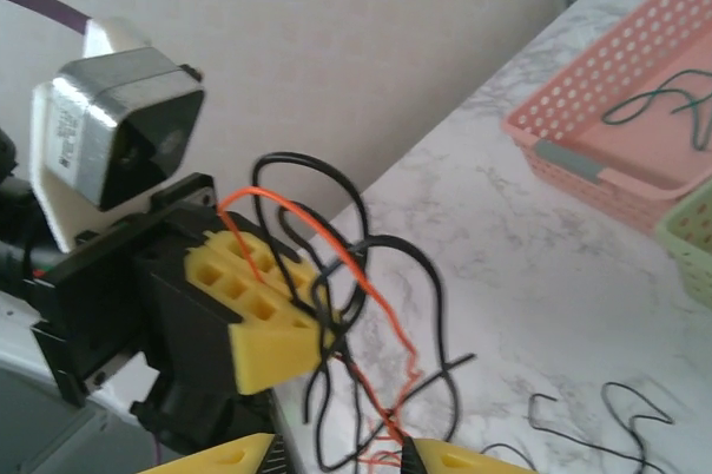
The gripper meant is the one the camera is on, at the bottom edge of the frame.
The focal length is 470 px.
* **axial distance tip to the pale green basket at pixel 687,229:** 24.0 centimeters
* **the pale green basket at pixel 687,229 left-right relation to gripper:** Right
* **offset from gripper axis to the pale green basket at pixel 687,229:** Right: 24.1 centimeters; down: 3.7 centimeters
